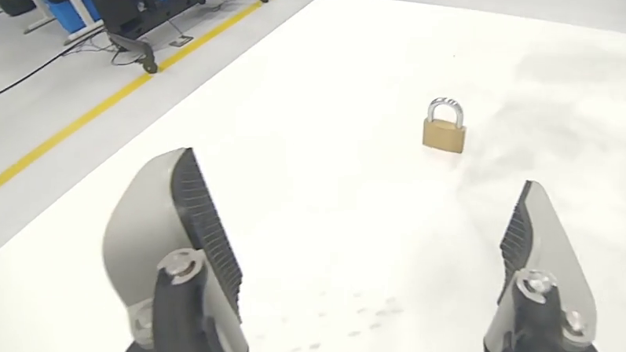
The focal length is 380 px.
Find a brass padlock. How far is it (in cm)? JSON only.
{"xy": [442, 134], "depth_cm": 40.0}
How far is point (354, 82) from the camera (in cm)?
51.8
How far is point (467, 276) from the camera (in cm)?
31.0
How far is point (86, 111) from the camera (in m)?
1.93
